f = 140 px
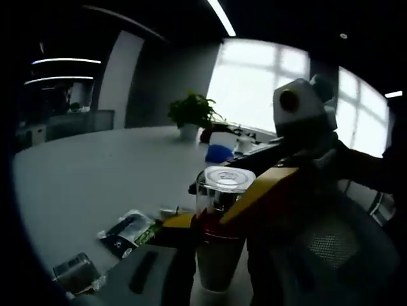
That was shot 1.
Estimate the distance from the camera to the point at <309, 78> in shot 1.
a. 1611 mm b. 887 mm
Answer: a
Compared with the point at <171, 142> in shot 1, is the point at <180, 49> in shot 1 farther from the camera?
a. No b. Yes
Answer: b
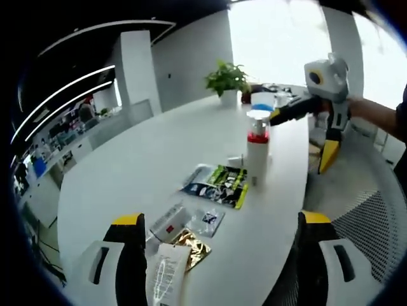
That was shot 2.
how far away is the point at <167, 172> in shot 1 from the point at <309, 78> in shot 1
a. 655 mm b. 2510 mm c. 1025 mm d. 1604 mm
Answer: b
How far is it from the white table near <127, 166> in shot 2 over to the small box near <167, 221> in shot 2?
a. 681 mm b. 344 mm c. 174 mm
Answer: b
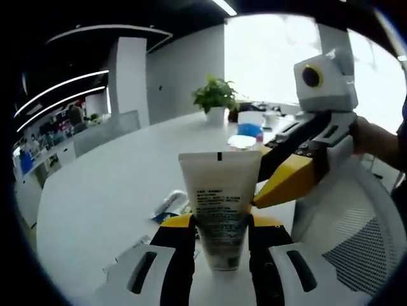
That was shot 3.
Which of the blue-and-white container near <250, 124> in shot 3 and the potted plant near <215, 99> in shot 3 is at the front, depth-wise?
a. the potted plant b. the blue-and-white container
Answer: b
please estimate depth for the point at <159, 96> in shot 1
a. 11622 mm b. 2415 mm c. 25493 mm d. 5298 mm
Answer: b
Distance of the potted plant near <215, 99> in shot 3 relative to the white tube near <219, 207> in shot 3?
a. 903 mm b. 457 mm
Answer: a
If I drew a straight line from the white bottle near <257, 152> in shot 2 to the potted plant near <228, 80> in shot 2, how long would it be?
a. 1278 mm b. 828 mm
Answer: b
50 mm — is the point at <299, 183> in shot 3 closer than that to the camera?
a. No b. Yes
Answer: a
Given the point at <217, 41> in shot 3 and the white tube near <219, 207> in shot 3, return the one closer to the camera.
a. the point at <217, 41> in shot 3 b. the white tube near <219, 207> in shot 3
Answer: b
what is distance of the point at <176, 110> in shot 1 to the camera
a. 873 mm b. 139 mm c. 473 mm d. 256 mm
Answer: a
